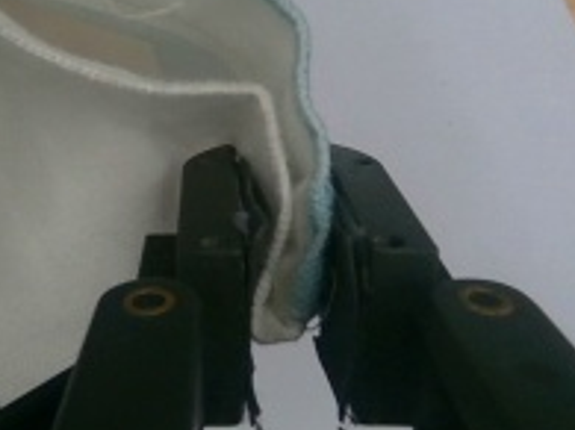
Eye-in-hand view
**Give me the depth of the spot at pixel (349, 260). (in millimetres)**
Approximately 83 millimetres.

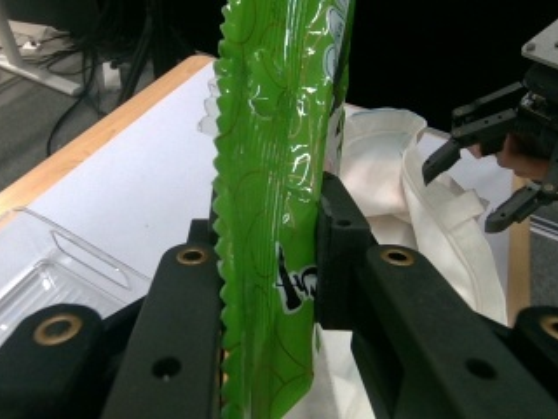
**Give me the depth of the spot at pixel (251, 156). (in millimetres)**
Approximately 82 millimetres.

